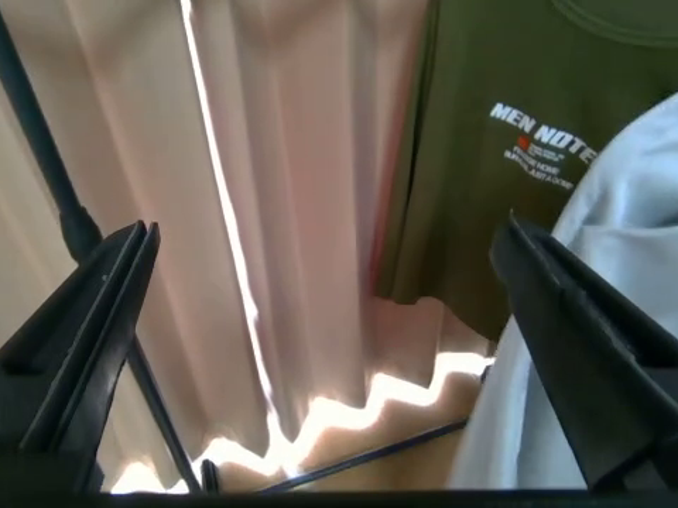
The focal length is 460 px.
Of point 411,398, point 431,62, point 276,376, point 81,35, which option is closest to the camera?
point 81,35

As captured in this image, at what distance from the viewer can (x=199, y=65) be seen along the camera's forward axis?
490 mm

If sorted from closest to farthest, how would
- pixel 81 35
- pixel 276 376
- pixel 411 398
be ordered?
pixel 81 35, pixel 276 376, pixel 411 398

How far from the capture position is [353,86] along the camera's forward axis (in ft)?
1.950

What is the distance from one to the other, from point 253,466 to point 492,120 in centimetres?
93.2

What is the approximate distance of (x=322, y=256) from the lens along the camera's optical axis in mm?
796

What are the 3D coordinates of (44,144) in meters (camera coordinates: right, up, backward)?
(-0.224, 0.083, -0.324)

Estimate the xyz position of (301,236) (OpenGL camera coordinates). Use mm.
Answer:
(-68, 30, -775)

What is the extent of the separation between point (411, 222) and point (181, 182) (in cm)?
36.4

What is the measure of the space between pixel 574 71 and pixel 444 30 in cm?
17.0

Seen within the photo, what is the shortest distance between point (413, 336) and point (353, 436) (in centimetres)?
32.4

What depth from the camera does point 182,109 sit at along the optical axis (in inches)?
20.54

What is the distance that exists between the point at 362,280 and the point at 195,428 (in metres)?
0.519

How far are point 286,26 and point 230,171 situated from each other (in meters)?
0.189

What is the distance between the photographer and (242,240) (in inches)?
26.02

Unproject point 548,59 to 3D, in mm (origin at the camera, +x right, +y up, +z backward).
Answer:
(218, 205, -509)

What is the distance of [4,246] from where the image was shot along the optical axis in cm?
56.4

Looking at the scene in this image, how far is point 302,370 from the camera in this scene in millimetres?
972

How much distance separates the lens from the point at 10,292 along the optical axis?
60.2 cm

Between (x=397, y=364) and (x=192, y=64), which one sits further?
(x=397, y=364)

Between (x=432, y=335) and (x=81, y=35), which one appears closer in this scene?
(x=81, y=35)

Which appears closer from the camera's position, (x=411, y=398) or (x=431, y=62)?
(x=431, y=62)

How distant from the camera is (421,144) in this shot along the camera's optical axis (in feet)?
2.242
